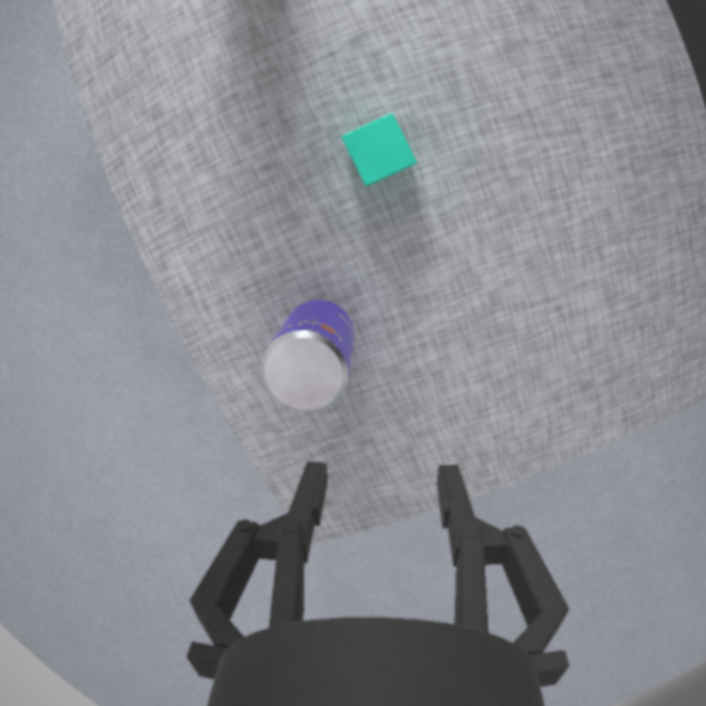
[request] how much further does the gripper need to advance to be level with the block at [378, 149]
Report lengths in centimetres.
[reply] 25 centimetres
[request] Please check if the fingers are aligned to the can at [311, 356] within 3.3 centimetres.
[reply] No
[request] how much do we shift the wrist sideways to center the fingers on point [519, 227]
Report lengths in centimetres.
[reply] 14 centimetres to the right
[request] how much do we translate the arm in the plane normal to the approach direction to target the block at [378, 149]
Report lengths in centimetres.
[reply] 1 centimetre to the left; 14 centimetres up
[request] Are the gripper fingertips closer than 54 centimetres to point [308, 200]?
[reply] Yes
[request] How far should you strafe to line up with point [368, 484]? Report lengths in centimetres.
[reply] 2 centimetres to the left
